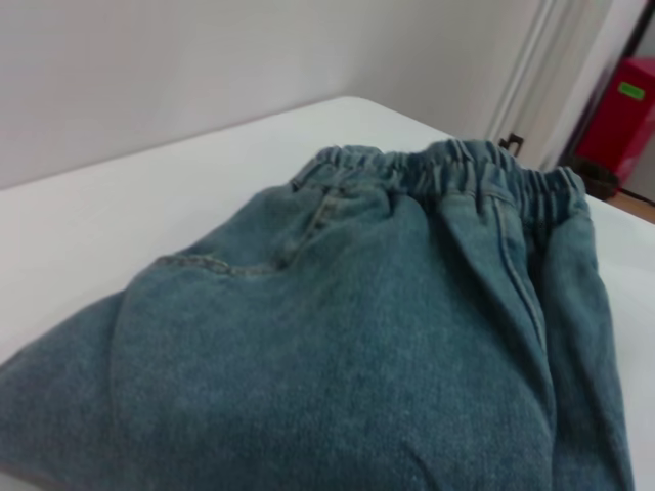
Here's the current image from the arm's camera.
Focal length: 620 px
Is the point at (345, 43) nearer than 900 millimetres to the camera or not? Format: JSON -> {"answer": true}
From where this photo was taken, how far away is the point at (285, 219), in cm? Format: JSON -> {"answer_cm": 32.8}
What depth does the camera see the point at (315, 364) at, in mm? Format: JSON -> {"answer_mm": 225}
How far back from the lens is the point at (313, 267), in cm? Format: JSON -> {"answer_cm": 27.6}
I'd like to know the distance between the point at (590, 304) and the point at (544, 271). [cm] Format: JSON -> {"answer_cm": 2.4}
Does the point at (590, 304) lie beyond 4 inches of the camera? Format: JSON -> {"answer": true}
